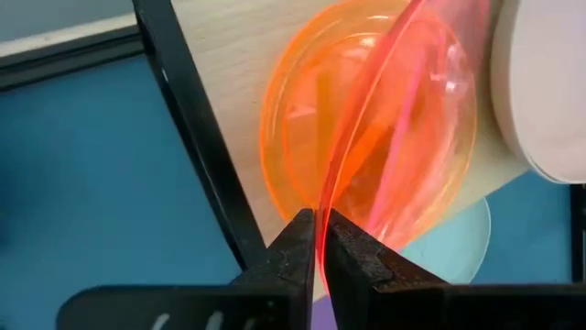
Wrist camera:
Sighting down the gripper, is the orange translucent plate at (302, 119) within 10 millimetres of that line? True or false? false
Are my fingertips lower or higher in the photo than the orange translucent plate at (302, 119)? lower
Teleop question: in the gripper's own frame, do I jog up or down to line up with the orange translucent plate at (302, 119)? up
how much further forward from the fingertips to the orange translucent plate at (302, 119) 6.5 centimetres
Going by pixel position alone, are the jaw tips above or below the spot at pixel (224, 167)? below
